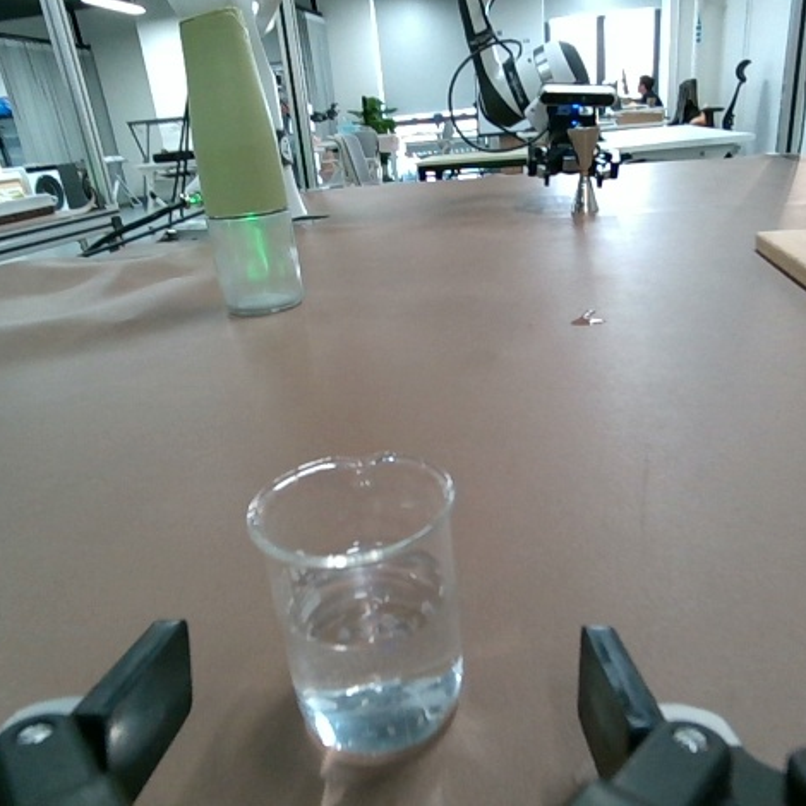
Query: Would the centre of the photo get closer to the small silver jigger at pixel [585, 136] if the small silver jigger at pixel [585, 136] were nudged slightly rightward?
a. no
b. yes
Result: a
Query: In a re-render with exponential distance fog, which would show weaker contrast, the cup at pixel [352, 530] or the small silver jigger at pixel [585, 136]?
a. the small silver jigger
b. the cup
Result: a
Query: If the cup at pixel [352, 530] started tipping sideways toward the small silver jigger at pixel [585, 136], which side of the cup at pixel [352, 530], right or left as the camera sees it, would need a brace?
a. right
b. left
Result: a
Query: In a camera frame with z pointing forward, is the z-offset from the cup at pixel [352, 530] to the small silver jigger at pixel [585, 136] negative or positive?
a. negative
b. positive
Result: b
